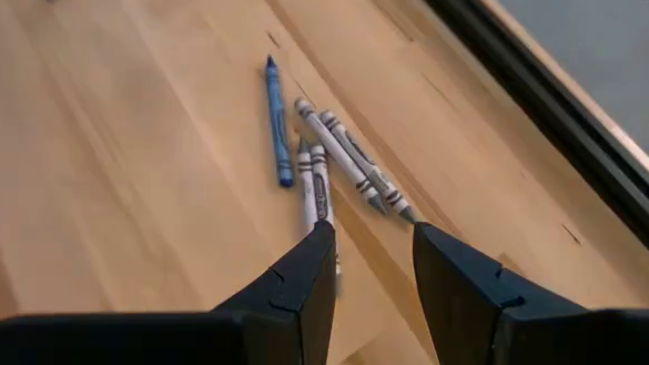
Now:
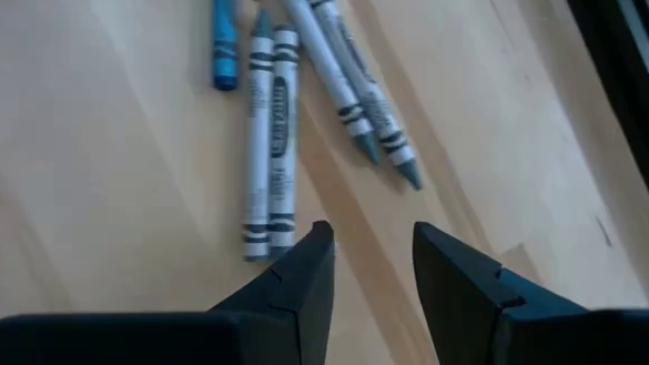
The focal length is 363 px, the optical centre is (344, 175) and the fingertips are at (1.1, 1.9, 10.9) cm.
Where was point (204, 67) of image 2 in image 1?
[273, 176]
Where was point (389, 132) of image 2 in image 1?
[390, 192]
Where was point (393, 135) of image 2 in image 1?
[392, 194]
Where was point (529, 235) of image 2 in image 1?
[510, 245]
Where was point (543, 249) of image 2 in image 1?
[523, 254]
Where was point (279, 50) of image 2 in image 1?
[314, 158]
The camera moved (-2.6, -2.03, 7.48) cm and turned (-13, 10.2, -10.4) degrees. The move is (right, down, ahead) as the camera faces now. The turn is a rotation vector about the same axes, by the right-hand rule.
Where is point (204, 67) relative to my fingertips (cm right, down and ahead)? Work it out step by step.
In image 1: (273, 176)
Lens distortion: small
Without the rotation = (273, 176) rotated by (13, -10.2, 10.4) degrees = (208, 70)
Shift in x = 208 - 204 = 4 px, too small to triangulate
Depth ~ 13.0 cm
Right of the camera = (x - centre x) * depth / focal length = (204 - 344) * 13.0 / 363 = -5.0 cm
Down from the camera = (y - centre y) * depth / focal length = (67 - 175) * 13.0 / 363 = -3.9 cm
Offset = (right, down, depth) - fingertips = (-5.0, -3.9, 13.0) - (1.1, 1.9, 10.9) = (-6.1, -5.8, 2.1) cm
Would closing now pinch that exact spot? no
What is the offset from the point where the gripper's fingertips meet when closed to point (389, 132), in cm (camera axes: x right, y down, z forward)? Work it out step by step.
In image 1: (390, 192)
Lens distortion: small
Without the rotation = (390, 192) rotated by (13, -10.2, 10.4) degrees = (329, 112)
Shift in x = 329 - 389 = -60 px
Pixels from centre = 329 - 344 = -15 px
Depth = (focal length * move right - pixels from centre * move ahead) / shift = (363 * (-2.6) - (-15) * 7.48) / (-60) = (-943.8 - (-112.2)) / (-60) = -831.6 / (-60) = 13.9 cm
Right of the camera = (x - centre x) * depth / focal length = (389 - 344) * 13.9 / 363 = 1.7 cm
Down from the camera = (y - centre y) * depth / focal length = (132 - 175) * 13.9 / 363 = -1.6 cm
Offset = (right, down, depth) - fingertips = (1.7, -1.6, 13.9) - (1.1, 1.9, 10.9) = (0.6, -3.5, 3.0) cm
Would closing now pinch that exact spot? no
